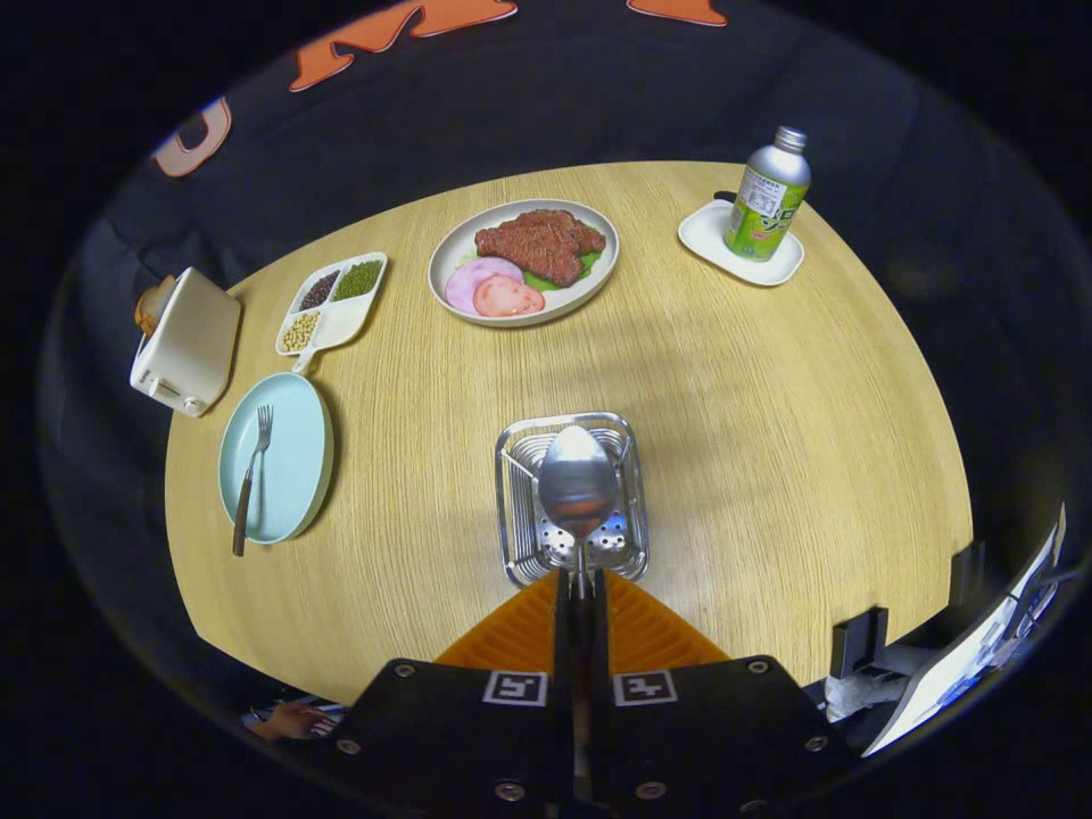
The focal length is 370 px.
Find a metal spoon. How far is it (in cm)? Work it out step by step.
Location: (576, 473)
Opposite edges: (553, 521), (615, 496)
Size in the image = sqrt((615 - 553)^2 + (521 - 496)^2) = 67 px
Physical size: about 3.0 cm
Distance = focal length * physical size / size in the image = 370 * 3.0 / 67 = 16.6 cm
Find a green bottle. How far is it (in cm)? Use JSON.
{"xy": [778, 172], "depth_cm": 21.2}
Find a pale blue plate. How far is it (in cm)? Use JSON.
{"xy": [292, 468], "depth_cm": 30.4}
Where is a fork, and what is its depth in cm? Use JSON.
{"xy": [262, 411], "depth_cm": 32.4}
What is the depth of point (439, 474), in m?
0.294
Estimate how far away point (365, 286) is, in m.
0.371
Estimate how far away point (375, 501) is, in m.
0.295
